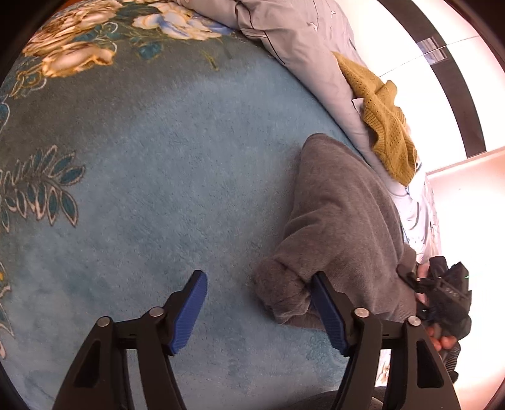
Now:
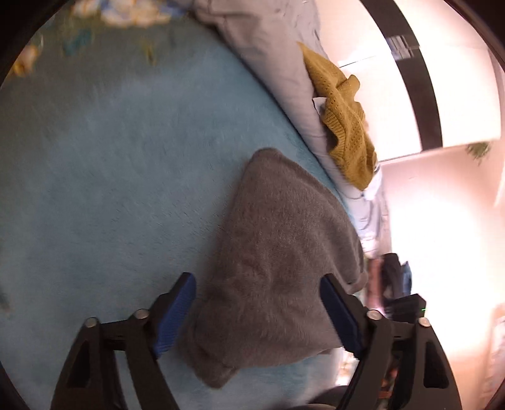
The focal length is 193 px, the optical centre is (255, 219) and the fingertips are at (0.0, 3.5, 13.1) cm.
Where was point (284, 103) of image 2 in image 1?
[327, 105]
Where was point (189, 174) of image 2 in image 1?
[253, 151]
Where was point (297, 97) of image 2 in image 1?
[338, 99]
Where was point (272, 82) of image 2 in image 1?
[314, 86]
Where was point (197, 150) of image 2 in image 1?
[258, 133]
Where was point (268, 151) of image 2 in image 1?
[321, 134]
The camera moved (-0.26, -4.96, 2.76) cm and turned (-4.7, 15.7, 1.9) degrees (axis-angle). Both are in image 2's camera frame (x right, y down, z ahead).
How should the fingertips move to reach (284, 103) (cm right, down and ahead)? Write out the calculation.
Same point in image 1: (327, 105)
Lens distortion: too large to triangulate
Estimated depth ~ 26.5 cm
Right of the camera ~ 4.5 cm
Down from the camera ~ -18.3 cm
From the fingertips = (right, down, depth) - fingertips = (4.5, -18.3, 26.5) - (0.0, 3.5, 13.1) = (4.5, -21.8, 13.4) cm
Would the fingertips close on that exact spot? no
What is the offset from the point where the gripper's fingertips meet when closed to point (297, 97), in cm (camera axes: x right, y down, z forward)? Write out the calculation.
Same point in image 1: (338, 99)
Lens distortion: too large to triangulate
Estimated depth ~ 25.4 cm
Right of the camera ~ 6.6 cm
Down from the camera ~ -19.1 cm
From the fingertips = (right, down, depth) - fingertips = (6.6, -19.1, 25.4) - (0.0, 3.5, 13.1) = (6.6, -22.6, 12.3) cm
Would the fingertips close on that exact spot? no
